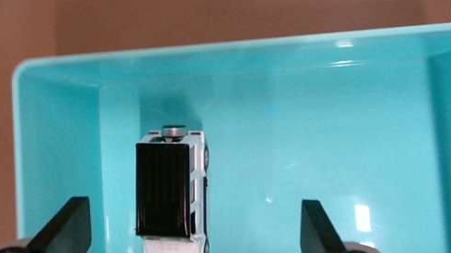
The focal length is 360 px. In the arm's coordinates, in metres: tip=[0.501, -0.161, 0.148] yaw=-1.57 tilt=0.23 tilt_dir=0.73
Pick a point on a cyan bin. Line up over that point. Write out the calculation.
Cyan bin: pixel (388, 125)
Going straight down, the gripper lands at: (235, 153)
Error right in the picture ≈ 0.128 m
Error up in the picture ≈ 0.024 m
Picture right, in the arm's axes = (cos(yaw), sin(yaw)) = (cos(-1.57), sin(-1.57)) = (0.001, -1.000)
Picture up, in the arm's axes = (-sin(yaw), cos(yaw)) = (1.000, 0.001)
Move = error right × picture right + error up × picture up = 0.128 × (0.001, -1.000) + 0.024 × (1.000, 0.001) = (0.024, -0.128) m
Target = tip + move = (0.501, -0.161) + (0.024, -0.128) = (0.525, -0.289) m
Length of the move = √(0.024² + (-0.128)²) = 0.130 m
Lined up before the move (within 0.02 m)? 0.130 ≥ 0.02, so no
